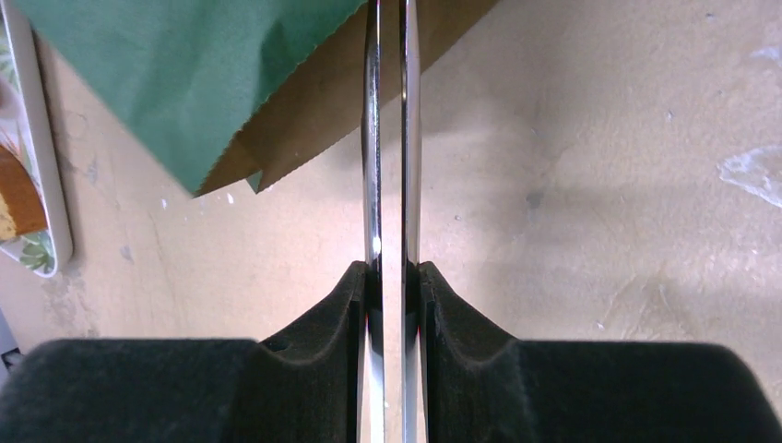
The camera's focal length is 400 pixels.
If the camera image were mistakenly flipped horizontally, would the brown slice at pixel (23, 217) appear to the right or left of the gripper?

right

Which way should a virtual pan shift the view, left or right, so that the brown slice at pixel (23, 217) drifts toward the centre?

left

